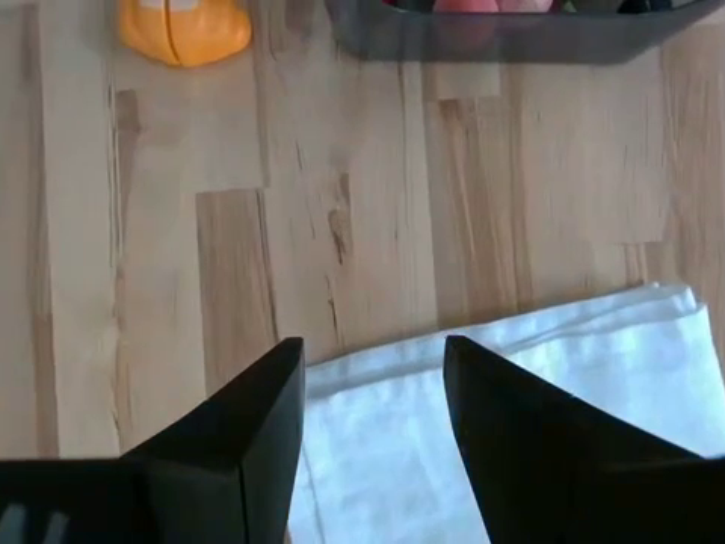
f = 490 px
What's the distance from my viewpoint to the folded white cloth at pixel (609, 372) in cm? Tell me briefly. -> 26.2 centimetres, roughly.
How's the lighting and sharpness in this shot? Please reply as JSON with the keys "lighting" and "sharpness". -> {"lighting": "soft and fairly even, with the gripper nearly black", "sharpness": "somewhat soft, though the main shapes are clear"}
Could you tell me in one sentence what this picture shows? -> A dark two-fingered gripper is held over a wooden surface with a folded white cloth on it, and an orange object and a dark container sit at the top edge.
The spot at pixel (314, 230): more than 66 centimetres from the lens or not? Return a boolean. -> false
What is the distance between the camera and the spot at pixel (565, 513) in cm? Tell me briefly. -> Approximately 6.2 centimetres.
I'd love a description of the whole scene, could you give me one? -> The view looks down on a surface of light and brown wooden strips, with a folded white cloth lying at the lower right. Two black gripper fingers reach in from the bottom, partly covering the cloth. Along the top edge there is part of an orange object on the left and a dark grey container holding a few items, including something pink, on the right.
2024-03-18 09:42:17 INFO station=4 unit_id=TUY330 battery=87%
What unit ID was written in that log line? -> The unit ID in the log line is TUY330.
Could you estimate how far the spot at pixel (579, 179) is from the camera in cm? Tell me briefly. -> Somewhere near 27.8 centimetres.
